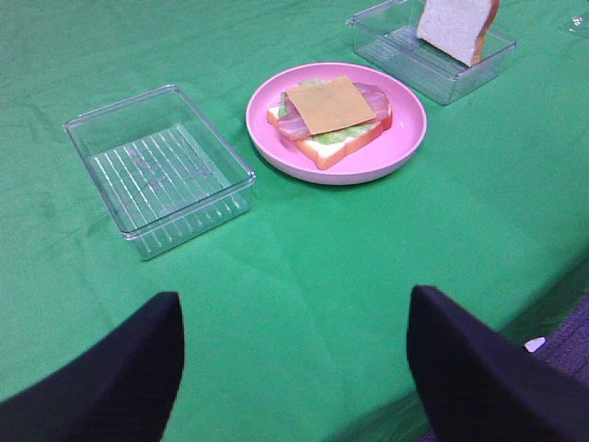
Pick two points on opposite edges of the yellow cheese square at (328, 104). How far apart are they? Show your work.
Real span ~ 8.0 cm
Opposite edges: (299, 112), (362, 96)
Span in the image = sqrt((362 - 299)**2 + (112 - 96)**2) = 65 px
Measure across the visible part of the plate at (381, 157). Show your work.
Real span ~ 20.8 cm
Opposite edges: (247, 123), (426, 123)
Span in the image = 426 - 247 = 179 px
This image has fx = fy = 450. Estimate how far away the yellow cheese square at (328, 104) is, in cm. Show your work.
Depth = focal length * real span / span in the image = 450 * 8.0 / 65 = 55.4 cm
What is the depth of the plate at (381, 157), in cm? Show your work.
Depth = focal length * real span / span in the image = 450 * 20.8 / 179 = 52.3 cm
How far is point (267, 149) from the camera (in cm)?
52.2
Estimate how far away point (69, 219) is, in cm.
46.9
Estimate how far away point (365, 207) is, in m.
0.478
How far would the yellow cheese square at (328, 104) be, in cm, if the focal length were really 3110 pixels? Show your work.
Depth = focal length * real span / span in the image = 3110 * 8.0 / 65 = 382.8 cm
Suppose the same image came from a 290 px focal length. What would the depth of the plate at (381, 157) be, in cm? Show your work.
Depth = focal length * real span / span in the image = 290 * 20.8 / 179 = 33.7 cm
